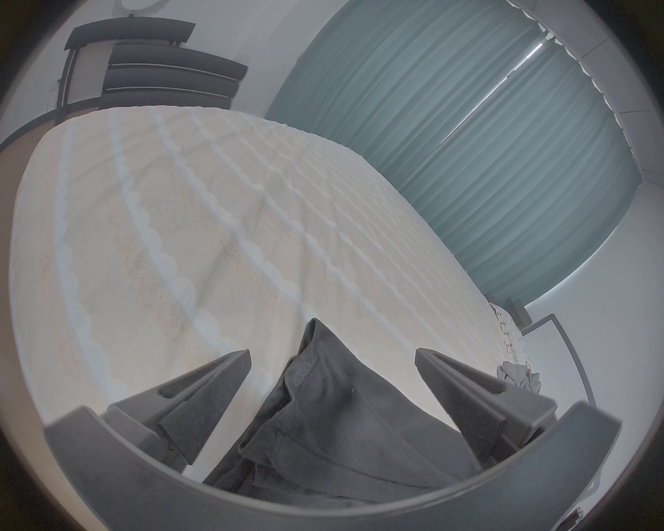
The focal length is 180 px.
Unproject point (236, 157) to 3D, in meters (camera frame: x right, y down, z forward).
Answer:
(-0.147, -0.167, 0.234)

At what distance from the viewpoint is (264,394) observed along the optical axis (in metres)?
0.103

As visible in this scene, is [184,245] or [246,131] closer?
[184,245]

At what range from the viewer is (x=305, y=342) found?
0.466 ft

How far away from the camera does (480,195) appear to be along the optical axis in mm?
1092

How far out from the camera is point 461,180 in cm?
112.2

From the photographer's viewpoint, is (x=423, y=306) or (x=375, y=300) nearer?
(x=375, y=300)

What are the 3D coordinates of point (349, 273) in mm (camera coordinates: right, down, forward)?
(25, 11, 240)

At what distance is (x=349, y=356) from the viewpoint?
145 millimetres

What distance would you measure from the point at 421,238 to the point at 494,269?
1.219 m

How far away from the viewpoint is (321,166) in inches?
17.40

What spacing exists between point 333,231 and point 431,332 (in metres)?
0.251

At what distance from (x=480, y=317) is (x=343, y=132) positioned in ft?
5.537

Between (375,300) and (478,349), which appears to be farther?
(478,349)

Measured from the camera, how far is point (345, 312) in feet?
0.639

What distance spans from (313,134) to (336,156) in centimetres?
16.2

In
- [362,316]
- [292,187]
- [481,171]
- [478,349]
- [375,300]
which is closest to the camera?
[362,316]

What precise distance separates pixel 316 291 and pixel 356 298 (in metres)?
0.059

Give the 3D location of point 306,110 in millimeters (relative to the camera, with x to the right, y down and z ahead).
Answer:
(-233, -1506, 1398)

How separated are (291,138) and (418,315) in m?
0.552

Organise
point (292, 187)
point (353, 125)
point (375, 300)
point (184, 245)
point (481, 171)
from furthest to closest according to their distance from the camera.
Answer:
point (353, 125) > point (481, 171) > point (292, 187) > point (375, 300) > point (184, 245)

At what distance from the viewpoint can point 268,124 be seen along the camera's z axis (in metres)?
0.409

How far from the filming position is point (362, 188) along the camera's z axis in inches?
21.63
